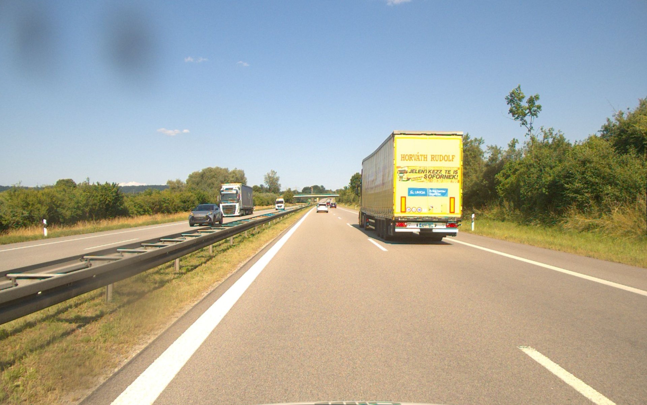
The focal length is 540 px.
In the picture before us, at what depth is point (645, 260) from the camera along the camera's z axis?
14.5 m

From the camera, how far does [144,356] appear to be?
213 inches

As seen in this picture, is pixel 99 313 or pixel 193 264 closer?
pixel 99 313

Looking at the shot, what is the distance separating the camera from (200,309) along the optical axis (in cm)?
782

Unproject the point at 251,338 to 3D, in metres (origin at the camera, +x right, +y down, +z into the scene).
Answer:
(-0.89, 1.52, 6.23)

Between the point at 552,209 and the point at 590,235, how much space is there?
6.10 metres

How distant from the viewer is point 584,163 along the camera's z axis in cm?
2637

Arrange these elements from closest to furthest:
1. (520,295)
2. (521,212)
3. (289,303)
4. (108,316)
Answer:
(108,316) < (289,303) < (520,295) < (521,212)

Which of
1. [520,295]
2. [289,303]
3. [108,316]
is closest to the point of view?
[108,316]

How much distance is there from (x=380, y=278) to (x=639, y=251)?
949 centimetres

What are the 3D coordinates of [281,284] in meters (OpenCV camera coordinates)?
(-0.89, 1.54, 10.33)

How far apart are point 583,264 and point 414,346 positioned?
10.1 m

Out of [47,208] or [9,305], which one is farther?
[47,208]

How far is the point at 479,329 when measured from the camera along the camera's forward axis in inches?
262

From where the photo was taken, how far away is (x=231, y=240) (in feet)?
66.5

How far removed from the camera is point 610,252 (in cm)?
1662

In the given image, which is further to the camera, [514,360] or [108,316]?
[108,316]

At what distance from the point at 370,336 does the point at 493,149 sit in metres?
36.4

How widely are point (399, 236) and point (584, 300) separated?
10.8 meters

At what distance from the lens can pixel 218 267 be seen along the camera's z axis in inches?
499

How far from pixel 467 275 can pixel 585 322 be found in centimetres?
465

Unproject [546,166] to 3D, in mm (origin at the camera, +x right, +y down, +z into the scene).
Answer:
(12238, -1730, 30597)

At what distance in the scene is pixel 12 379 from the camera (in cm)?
458
